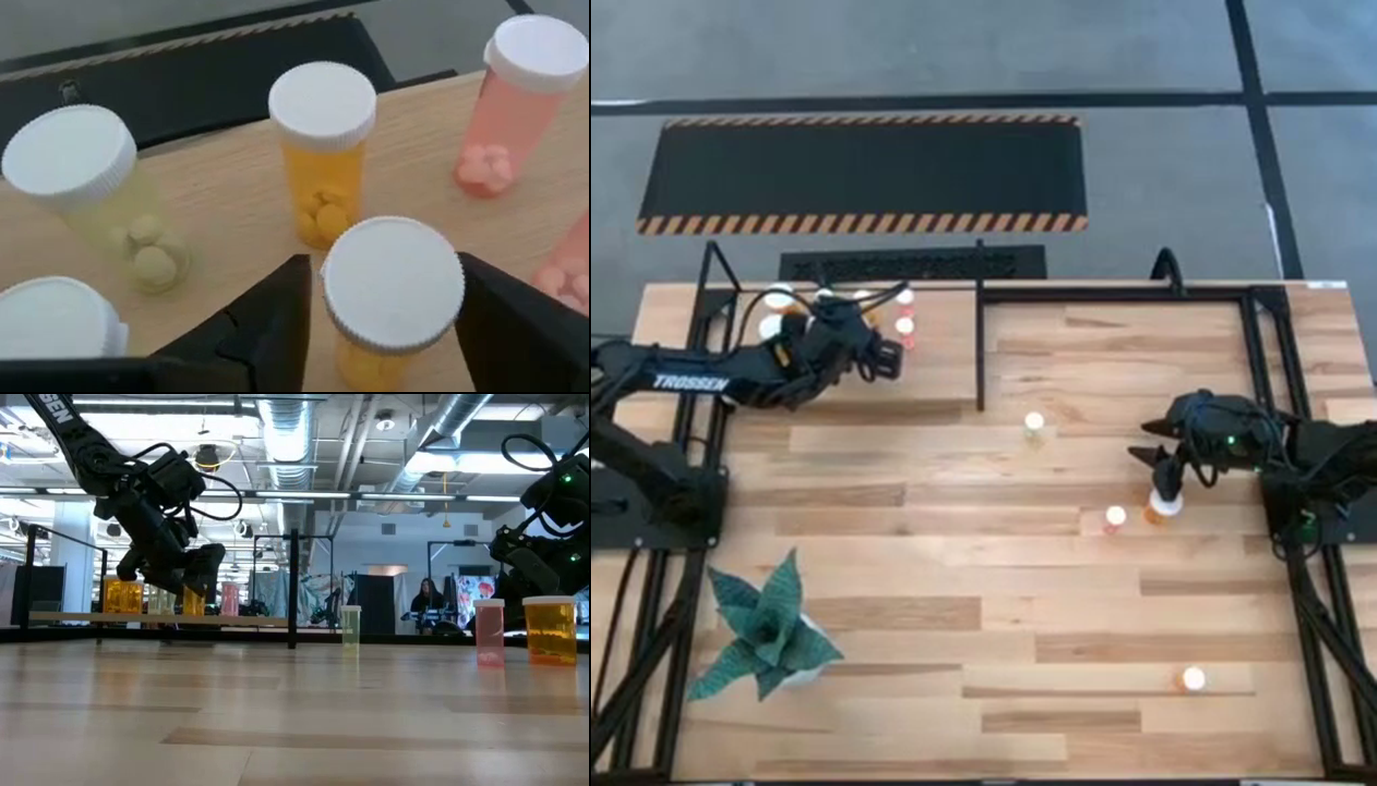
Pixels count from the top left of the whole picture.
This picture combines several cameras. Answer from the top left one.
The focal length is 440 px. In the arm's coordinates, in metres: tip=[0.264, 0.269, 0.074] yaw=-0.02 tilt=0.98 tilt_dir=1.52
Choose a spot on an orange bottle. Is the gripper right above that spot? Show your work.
Orange bottle: at (391, 303)
Going straight down, the gripper lands at: (379, 273)
Offset right in the image ~ -0.002 m
Offset up in the image ~ -0.018 m
Image right, in the arm's axes = (cos(yaw), sin(yaw)) = (cos(-0.02), sin(-0.02)) = (1.000, -0.020)
Image up, in the arm's axes = (-sin(yaw), cos(yaw)) = (0.020, 1.000)
Move = offset right * image right + offset up * image up = -0.002 * (1.000, -0.020) + (-0.018) * (0.020, 1.000) = (-0.002, -0.018) m
Target = tip + move = (0.264, 0.269) + (-0.002, -0.018) = (0.262, 0.251) m
Length of the move = sqrt((-0.002)**2 + (-0.018)**2) = 0.018 m
Lined up (within 0.02 m)? 0.018 < 0.02, so yes
